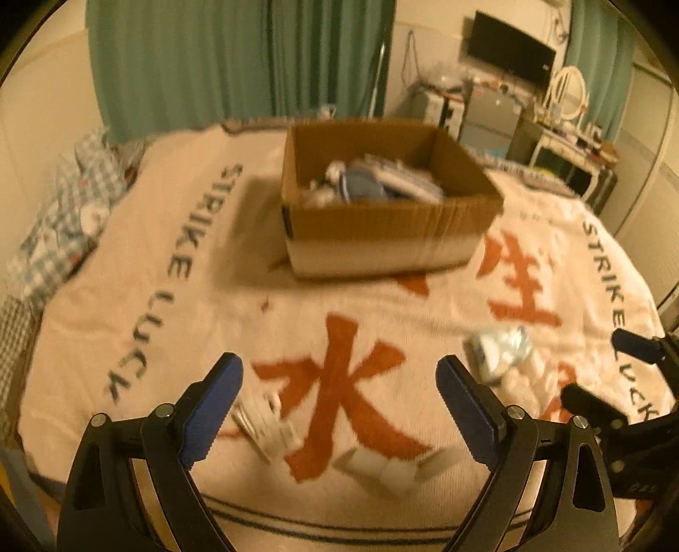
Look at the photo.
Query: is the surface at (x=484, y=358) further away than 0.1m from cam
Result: yes
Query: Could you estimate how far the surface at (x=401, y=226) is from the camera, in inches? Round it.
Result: approximately 9in
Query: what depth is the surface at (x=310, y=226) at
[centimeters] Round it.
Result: approximately 21cm
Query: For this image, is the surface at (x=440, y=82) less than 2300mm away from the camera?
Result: yes
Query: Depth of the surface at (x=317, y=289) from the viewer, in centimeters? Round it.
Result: approximately 29cm
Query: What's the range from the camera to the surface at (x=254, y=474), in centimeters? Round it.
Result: approximately 16cm
